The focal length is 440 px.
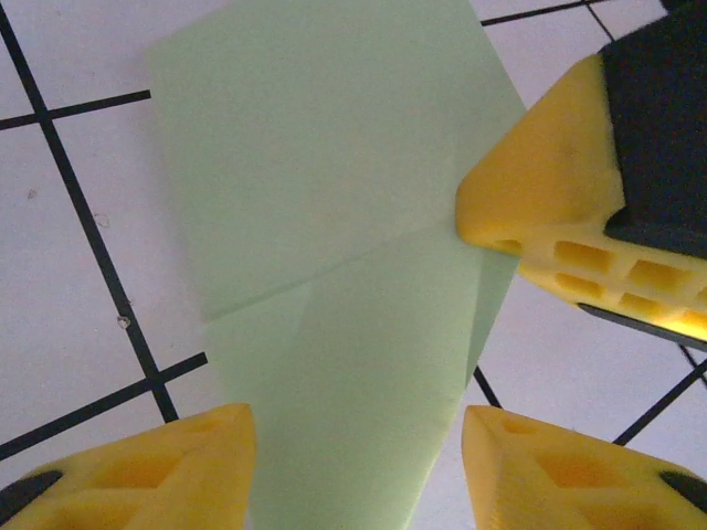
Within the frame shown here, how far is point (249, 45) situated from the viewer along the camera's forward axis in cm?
17.3

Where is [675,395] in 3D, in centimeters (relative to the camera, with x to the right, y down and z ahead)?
(13.8, 5.5, 18.5)

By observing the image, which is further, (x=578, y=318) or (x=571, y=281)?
(x=578, y=318)

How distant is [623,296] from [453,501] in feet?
0.302

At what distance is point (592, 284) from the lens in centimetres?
9.6

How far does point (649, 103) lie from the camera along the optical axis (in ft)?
0.226

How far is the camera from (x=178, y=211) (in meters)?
0.152

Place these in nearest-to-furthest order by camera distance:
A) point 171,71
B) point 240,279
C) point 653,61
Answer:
point 653,61 → point 240,279 → point 171,71

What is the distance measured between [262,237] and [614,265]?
0.336ft

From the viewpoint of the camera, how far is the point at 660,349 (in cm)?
19.1

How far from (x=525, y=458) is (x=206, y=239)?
118 millimetres

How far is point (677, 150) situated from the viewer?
65 millimetres

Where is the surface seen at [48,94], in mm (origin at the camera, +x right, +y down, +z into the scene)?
(-107, -61, 153)

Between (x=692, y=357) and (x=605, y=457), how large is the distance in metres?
0.170

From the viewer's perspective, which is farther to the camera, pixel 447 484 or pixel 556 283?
pixel 447 484

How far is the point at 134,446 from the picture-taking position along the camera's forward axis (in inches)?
2.81

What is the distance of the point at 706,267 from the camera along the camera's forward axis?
66 mm
